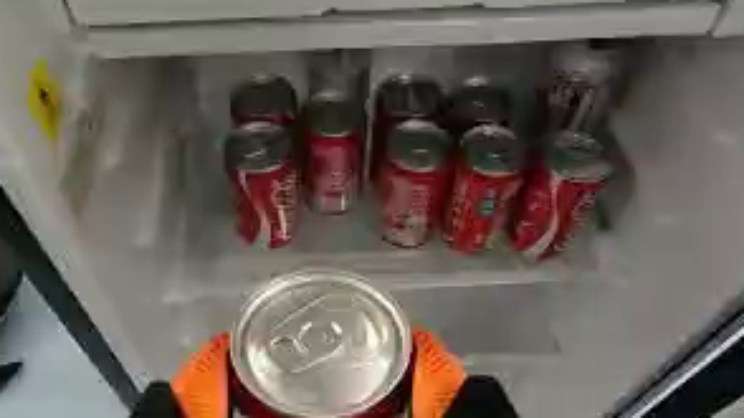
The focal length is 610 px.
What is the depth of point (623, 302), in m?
0.490
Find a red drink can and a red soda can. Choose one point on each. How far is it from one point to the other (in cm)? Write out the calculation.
Red drink can: pixel (259, 155), depth ≈ 44.9 cm
Red soda can: pixel (489, 153), depth ≈ 43.8 cm
Difference in the image plane ≈ 16.8 cm
Depth difference = 44.9 − 43.8 = 1.1 cm
Distance = √(difference in the image plane² + depth difference²) = √(16.8² + 1.1²) = 16.8 cm
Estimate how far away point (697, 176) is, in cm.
39.3
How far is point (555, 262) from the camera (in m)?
0.486
